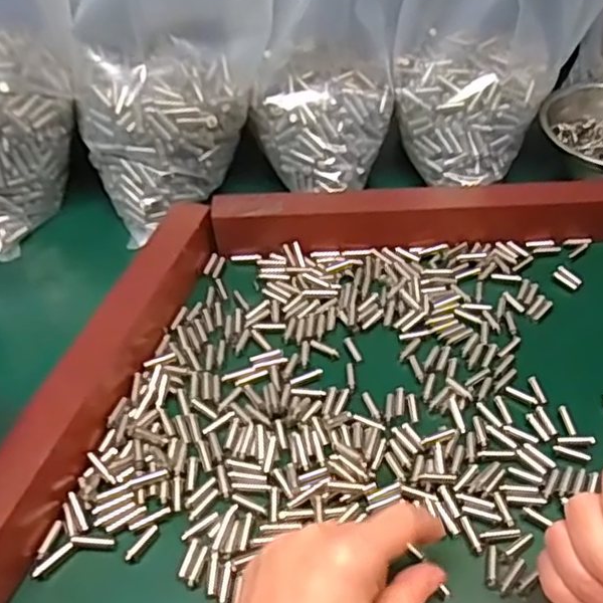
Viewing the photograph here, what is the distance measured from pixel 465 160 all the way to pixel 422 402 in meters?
0.21

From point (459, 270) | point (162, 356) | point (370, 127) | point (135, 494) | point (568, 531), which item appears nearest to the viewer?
point (568, 531)

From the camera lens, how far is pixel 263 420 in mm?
389

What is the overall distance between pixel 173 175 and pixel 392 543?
1.121ft

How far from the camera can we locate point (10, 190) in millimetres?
515

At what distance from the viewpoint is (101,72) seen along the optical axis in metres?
0.51

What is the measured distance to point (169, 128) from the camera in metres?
0.50

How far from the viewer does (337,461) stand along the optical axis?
0.36 meters

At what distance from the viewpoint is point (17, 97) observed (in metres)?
0.50

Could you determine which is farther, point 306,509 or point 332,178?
point 332,178

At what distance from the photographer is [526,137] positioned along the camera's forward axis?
1.755 feet

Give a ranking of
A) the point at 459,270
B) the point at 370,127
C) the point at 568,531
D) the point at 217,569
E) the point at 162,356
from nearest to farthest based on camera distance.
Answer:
the point at 568,531, the point at 217,569, the point at 162,356, the point at 459,270, the point at 370,127

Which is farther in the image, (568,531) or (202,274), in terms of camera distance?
(202,274)

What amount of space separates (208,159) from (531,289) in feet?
0.82

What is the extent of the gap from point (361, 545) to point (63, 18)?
410 mm

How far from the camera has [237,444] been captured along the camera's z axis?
0.38 meters

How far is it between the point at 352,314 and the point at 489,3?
250 millimetres

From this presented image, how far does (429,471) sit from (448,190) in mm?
239

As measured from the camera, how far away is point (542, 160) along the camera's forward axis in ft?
1.78

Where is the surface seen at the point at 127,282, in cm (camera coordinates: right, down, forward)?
(-10.3, -0.9, 43.1)

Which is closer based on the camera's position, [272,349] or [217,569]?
[217,569]

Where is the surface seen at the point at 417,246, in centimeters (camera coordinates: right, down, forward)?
(8.7, -4.0, 49.9)

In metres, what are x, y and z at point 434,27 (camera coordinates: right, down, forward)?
(0.103, -0.204, 0.524)
